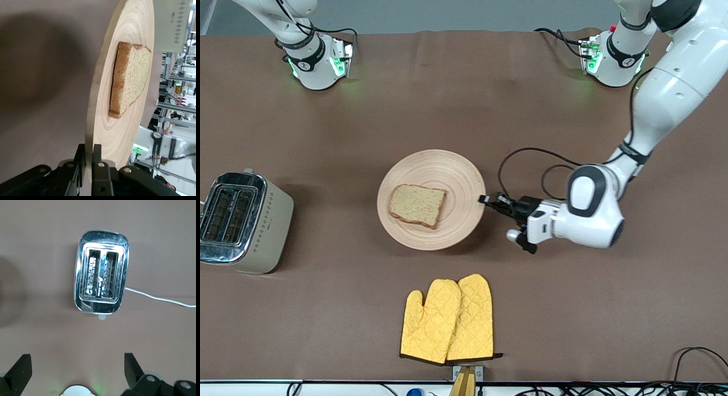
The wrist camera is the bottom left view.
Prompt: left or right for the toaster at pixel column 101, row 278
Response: Right

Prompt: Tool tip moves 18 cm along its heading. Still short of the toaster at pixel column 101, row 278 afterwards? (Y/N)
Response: Y

